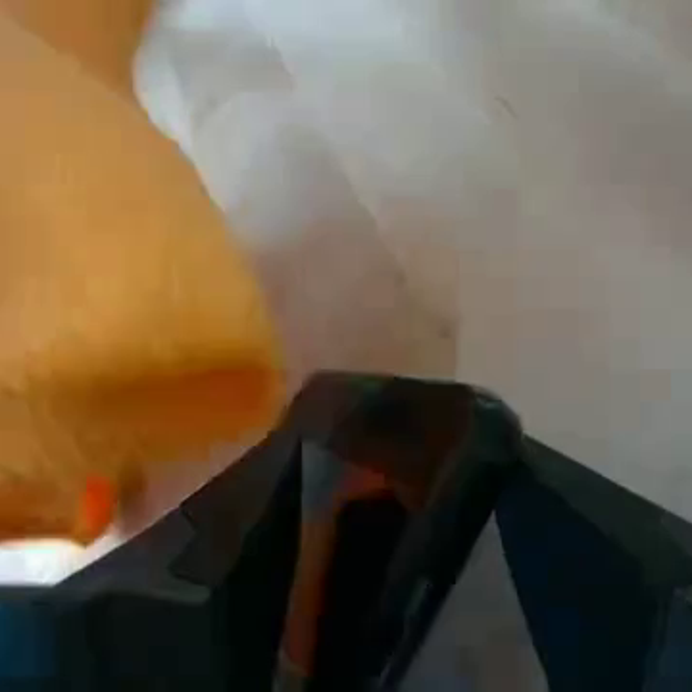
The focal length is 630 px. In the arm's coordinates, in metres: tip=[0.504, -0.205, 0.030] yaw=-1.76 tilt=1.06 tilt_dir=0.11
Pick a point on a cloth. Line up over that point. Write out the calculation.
Cloth: pixel (6, 289)
Going straight down, the gripper lands at: (394, 459)
Offset right in the picture: about -0.045 m
Offset up in the picture: about 0.019 m
Picture right, in the arm's axes = (cos(yaw), sin(yaw)) = (cos(-1.76), sin(-1.76)) = (-0.188, -0.982)
Picture up, in the arm's axes = (-sin(yaw), cos(yaw)) = (0.982, -0.188)
Move = offset right * picture right + offset up * picture up = -0.045 * (-0.188, -0.982) + 0.019 * (0.982, -0.188) = (0.027, 0.041) m
New position = tip + move = (0.504, -0.205) + (0.027, 0.041) = (0.531, -0.164) m
Distance to move = sqrt(0.027^2 + 0.041^2) = 0.049 m
Already lined up (within 0.02 m)? 0.049 >= 0.02, so no
